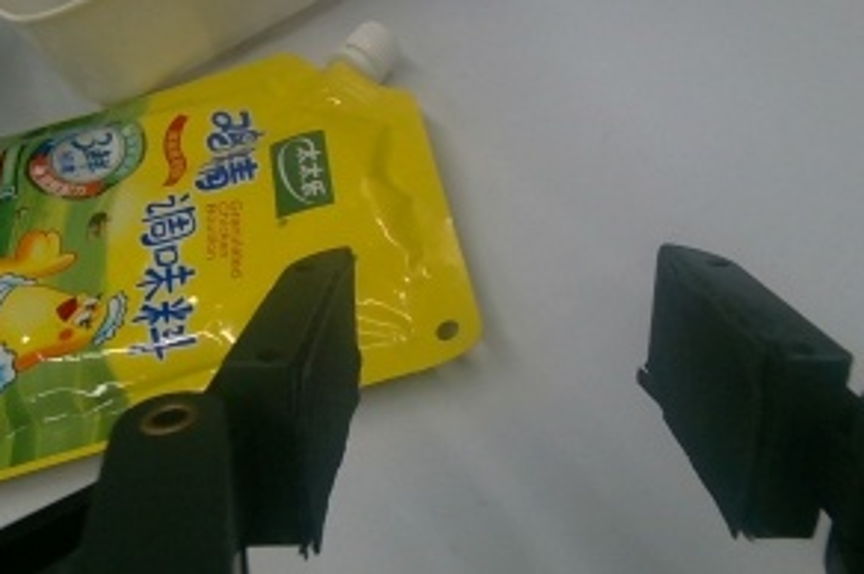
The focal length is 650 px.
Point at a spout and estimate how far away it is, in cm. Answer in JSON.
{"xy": [365, 39], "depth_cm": 24.1}
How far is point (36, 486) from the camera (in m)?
0.18
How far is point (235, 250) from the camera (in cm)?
19.9
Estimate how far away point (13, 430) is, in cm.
18.1
